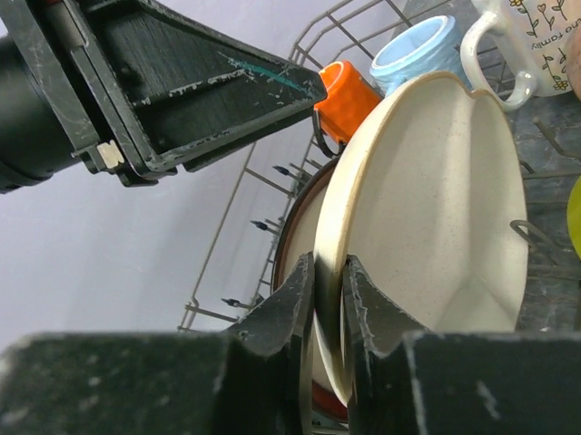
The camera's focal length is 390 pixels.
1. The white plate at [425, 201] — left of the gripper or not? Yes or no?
No
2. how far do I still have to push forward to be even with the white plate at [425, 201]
Approx. 5.5 cm
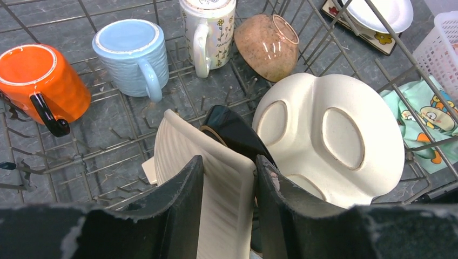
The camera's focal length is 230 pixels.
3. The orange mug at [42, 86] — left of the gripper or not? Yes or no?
Yes
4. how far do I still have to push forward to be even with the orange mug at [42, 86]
Approx. 14.6 cm
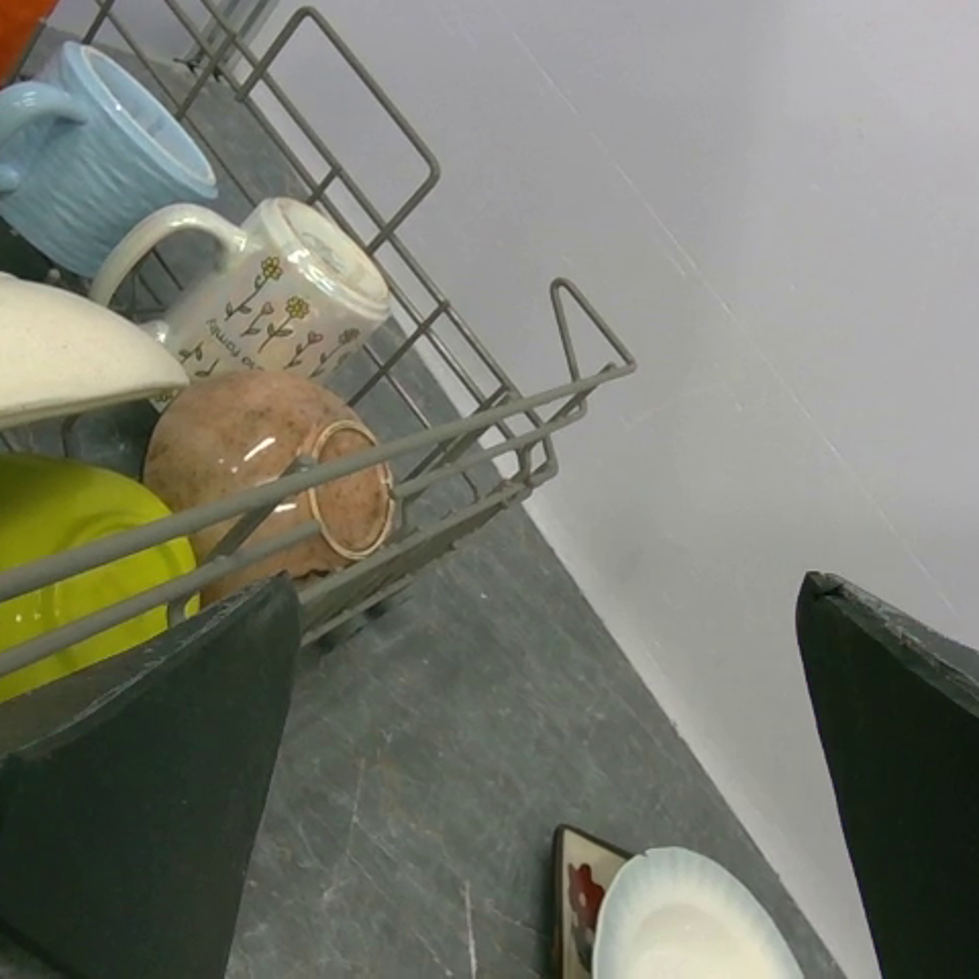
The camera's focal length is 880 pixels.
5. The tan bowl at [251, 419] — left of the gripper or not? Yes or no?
Yes
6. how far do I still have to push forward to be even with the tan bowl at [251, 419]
Approx. 18.6 cm
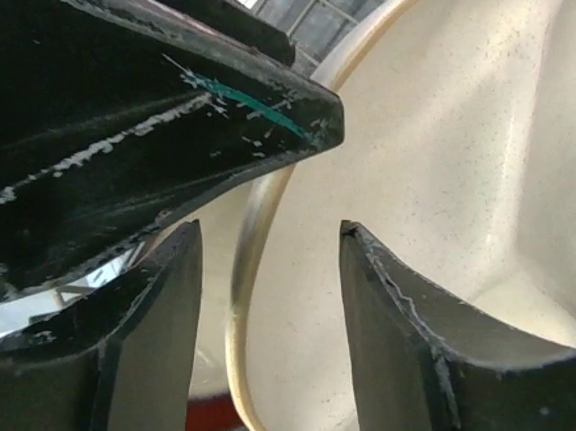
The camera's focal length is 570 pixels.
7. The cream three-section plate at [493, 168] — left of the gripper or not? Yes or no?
No
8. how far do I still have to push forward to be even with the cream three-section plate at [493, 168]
Approx. 5.0 cm
